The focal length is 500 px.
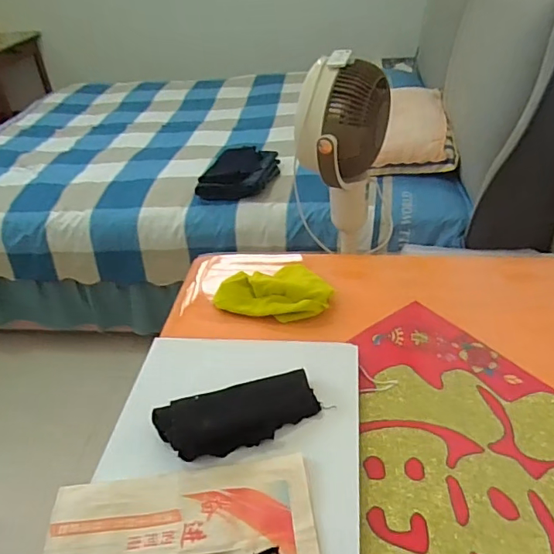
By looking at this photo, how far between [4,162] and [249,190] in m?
1.058

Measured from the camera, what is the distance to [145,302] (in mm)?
1758

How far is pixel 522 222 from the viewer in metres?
1.366

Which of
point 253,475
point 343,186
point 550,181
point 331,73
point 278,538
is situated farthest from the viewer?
point 550,181

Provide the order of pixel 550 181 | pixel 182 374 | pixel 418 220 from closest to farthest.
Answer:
pixel 182 374
pixel 550 181
pixel 418 220

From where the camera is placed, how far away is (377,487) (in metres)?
0.556

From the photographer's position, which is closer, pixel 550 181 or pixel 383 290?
pixel 383 290

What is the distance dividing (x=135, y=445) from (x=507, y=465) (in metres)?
0.430

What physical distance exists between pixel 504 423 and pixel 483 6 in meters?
1.455

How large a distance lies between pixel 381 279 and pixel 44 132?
1.909m

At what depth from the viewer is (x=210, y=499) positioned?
53.8 cm

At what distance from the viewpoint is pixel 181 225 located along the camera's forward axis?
158.5cm

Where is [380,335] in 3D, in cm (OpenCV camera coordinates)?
(15.3, 8.7, 74.7)

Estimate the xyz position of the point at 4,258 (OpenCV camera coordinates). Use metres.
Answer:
(-0.935, -0.062, 1.727)

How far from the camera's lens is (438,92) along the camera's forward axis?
195.4 cm

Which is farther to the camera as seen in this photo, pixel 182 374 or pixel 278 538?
pixel 182 374

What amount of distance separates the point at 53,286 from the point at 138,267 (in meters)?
0.350

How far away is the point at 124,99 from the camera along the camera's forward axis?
8.316 feet

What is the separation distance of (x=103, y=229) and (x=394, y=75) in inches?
69.88

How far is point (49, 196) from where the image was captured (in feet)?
5.714

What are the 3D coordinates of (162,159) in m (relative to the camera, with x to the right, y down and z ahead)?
(-0.432, -0.440, 1.893)

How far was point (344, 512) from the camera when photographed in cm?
51.8
